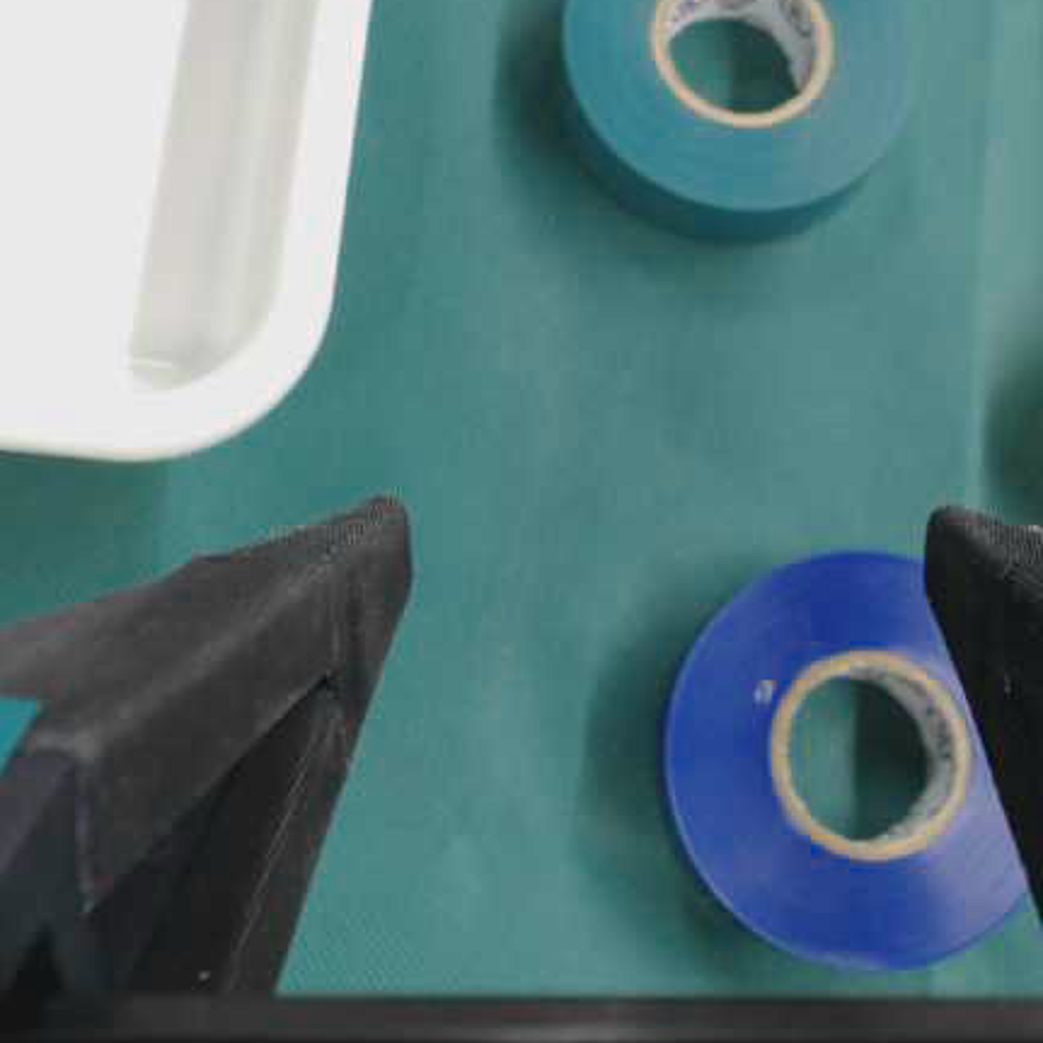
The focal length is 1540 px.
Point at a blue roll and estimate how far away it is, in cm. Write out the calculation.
Pixel: (707, 170)
Edges: (567, 72), (908, 72)
Size in pixels = 908 - 567 = 341 px
True size: about 6.9 cm
Depth = focal length * true size / size in pixels = 1540 * 6.9 / 341 = 31.2 cm
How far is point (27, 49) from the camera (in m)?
0.31
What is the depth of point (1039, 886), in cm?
14.0
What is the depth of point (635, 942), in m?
0.28
